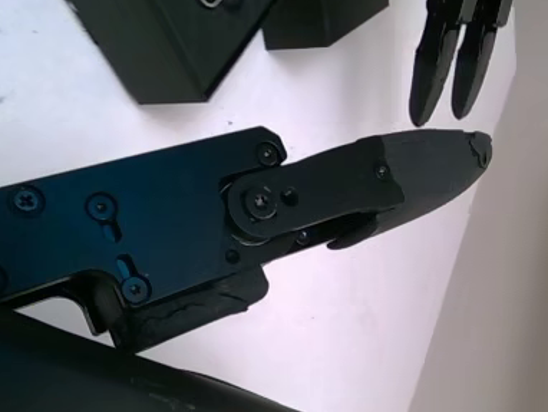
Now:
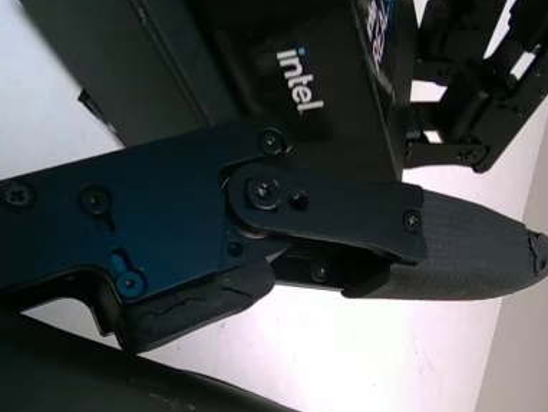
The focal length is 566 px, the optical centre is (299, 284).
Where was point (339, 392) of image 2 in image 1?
[276, 310]
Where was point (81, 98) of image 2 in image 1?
out of view
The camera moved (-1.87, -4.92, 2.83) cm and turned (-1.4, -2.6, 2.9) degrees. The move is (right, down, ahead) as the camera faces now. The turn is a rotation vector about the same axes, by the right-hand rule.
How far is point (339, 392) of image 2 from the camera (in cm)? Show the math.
Same point in image 1: (276, 310)
Lens distortion: small
Corrected for the turn = (276, 310) rotated by (1.4, 2.6, -2.9) degrees = (303, 297)
Shift in y = 297 − 392 = -95 px
Pixels from centre = 297 − 284 = 13 px
Depth = (focal length × move down − pixels from centre × move ahead) ÷ shift = (566 × (-4.92) − 13 × 2.83) ÷ (-95) = (-2784.72 − 36.79) ÷ (-95) = -2821.51 ÷ (-95) = 29.7 cm
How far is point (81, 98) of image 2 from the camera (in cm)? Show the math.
Same point in image 1: out of view, so can't triangulate
Estimated depth ≈ 15.4 cm
